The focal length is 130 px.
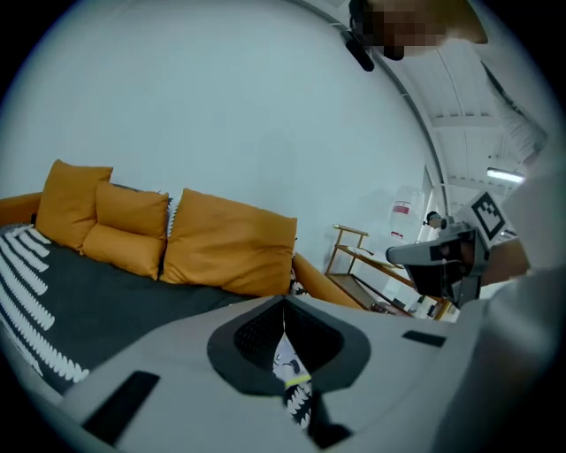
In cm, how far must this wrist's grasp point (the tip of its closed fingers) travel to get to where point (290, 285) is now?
48.9

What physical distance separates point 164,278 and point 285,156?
2.728ft

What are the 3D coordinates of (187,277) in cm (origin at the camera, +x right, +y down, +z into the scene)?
(-33.4, 17.7, 40.1)

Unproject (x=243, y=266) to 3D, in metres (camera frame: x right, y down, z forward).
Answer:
(-0.142, 0.148, 0.482)

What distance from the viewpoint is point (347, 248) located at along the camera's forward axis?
0.793m

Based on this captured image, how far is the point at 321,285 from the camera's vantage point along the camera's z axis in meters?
0.499

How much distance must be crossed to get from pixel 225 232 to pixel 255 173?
1.253 feet

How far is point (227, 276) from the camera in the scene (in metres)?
0.451

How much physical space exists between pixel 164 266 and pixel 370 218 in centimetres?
148.6

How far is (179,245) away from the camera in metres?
0.421

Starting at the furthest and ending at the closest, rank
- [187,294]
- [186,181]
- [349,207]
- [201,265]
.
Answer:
[349,207]
[186,181]
[201,265]
[187,294]

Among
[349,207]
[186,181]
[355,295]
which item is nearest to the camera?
[186,181]

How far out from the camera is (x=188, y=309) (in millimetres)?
295

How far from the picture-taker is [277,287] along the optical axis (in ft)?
1.701

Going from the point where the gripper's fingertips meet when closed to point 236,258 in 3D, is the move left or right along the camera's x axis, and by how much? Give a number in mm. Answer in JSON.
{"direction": "left", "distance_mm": 177}

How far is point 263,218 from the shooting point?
1.856 ft

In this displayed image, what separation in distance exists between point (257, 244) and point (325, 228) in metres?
0.596

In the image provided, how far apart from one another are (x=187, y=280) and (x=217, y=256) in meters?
0.141

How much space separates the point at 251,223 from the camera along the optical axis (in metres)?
0.531

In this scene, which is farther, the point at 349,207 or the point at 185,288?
the point at 349,207

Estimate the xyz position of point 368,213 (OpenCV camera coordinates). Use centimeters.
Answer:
(80.0, -12.7, 110.3)

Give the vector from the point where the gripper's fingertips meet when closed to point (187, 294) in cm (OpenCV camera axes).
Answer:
(-31.1, 16.1, 24.1)

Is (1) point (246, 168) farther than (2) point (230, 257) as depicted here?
Yes

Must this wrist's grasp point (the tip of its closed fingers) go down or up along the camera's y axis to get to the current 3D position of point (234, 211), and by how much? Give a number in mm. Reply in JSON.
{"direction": "up", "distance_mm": 119}

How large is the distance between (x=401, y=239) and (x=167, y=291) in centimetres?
151.0

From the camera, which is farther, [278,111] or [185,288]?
[278,111]

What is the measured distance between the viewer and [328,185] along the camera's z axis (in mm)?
880
